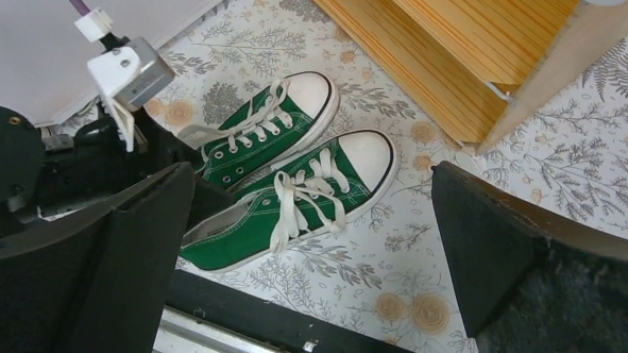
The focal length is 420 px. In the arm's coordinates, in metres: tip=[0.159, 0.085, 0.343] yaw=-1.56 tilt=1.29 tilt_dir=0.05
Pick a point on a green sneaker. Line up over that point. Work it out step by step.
Green sneaker: pixel (332, 184)
Spot straight below the gripper: (352, 261)
Error right in the picture ≈ -0.017 m
Error up in the picture ≈ 0.075 m
Picture right, in the arm's axes = (cos(yaw), sin(yaw)) = (cos(-1.56), sin(-1.56)) = (0.011, -1.000)
Picture up, in the arm's axes = (-sin(yaw), cos(yaw)) = (1.000, 0.011)
Move = error right · picture right + error up · picture up = -0.017 · (0.011, -1.000) + 0.075 · (1.000, 0.011) = (0.075, 0.018) m
Target = tip + move = (0.159, 0.085) + (0.075, 0.018) = (0.234, 0.103) m
Length of the move = √(0.075² + 0.018²) = 0.077 m
Lined up before the move (within 0.02 m)? 0.077 ≥ 0.02, so no
